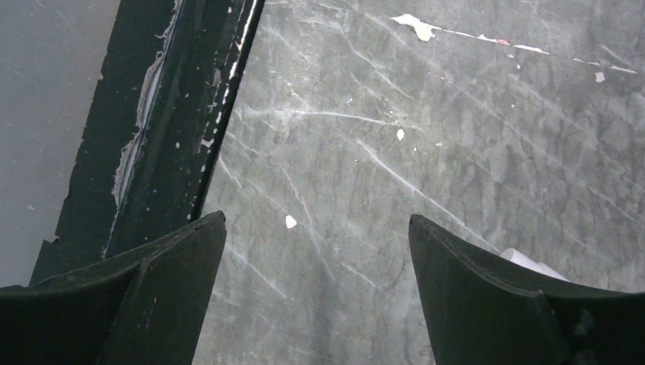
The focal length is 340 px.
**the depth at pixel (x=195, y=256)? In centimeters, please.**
11.8 cm

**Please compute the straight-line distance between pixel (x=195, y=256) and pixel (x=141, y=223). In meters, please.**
0.191 m

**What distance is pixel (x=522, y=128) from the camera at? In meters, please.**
0.236 m

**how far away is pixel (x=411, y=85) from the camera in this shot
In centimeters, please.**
24.9 cm

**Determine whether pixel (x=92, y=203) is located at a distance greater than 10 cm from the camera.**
yep

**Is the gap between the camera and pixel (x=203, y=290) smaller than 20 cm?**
yep

